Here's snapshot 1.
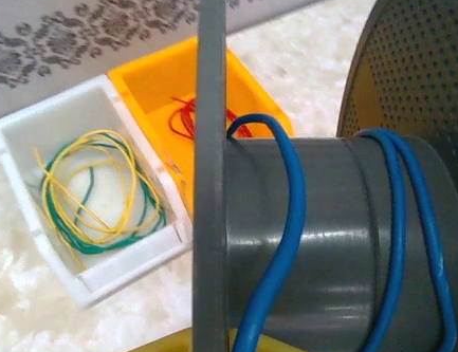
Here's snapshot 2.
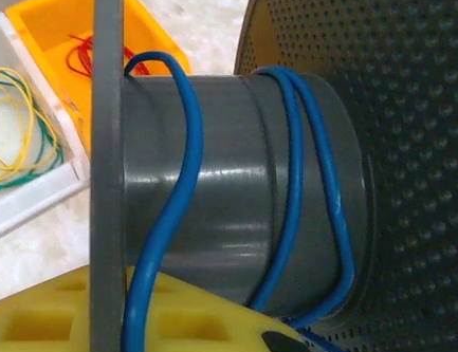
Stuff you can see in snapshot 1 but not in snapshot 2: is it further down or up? Up.
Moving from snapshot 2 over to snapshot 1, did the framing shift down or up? Up.
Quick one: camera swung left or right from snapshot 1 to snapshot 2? Right.
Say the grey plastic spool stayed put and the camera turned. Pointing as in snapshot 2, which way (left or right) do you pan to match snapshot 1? Left.
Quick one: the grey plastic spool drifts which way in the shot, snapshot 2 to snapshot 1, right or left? Right.
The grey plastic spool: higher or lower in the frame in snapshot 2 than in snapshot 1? Higher.
